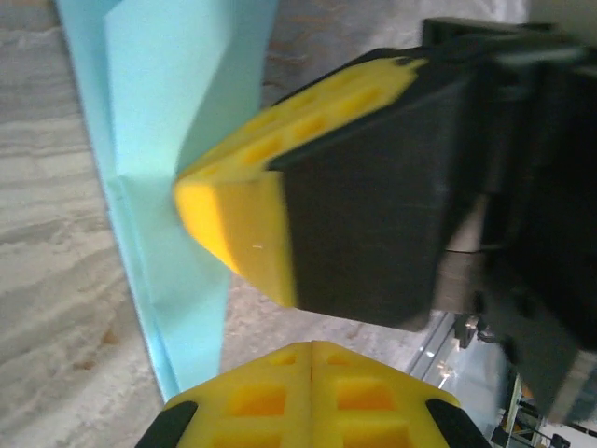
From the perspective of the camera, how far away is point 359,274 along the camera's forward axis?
0.08 meters

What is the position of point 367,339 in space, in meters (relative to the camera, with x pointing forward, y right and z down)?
(0.204, 0.036, 0.064)

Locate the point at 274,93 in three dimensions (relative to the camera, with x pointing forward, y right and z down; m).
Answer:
(0.118, -0.009, -0.042)

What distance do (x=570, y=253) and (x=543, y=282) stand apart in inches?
0.41

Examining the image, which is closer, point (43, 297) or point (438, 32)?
point (43, 297)

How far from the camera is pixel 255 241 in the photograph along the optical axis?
0.08m

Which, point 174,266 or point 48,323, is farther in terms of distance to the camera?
point 174,266

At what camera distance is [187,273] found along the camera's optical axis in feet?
0.35

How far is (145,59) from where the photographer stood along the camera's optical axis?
0.281 feet

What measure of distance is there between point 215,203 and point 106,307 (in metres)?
0.04

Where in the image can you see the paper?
(159, 120)

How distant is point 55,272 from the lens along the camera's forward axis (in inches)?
3.16

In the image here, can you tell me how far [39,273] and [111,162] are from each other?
2.9 centimetres

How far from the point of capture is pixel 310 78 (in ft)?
0.42

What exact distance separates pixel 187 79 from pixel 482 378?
534 mm

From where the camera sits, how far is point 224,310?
12.0 cm

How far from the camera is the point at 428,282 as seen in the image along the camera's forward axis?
3.16 inches
